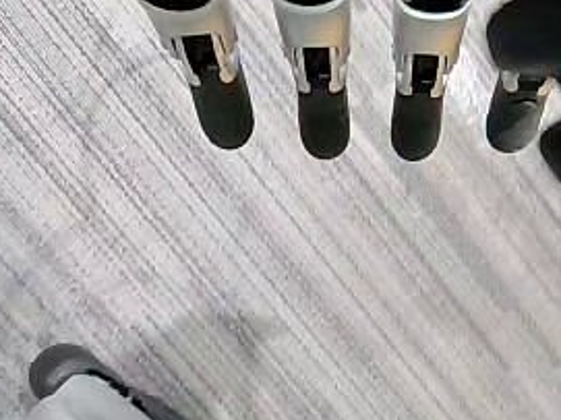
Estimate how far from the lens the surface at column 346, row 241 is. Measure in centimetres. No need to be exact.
64 cm
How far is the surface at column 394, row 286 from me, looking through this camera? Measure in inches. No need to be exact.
25 in
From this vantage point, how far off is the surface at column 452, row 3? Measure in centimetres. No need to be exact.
12 cm
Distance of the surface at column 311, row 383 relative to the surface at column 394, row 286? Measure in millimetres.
131 mm
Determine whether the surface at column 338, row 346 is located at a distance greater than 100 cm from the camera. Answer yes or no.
no
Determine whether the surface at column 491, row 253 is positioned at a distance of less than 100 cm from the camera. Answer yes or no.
yes
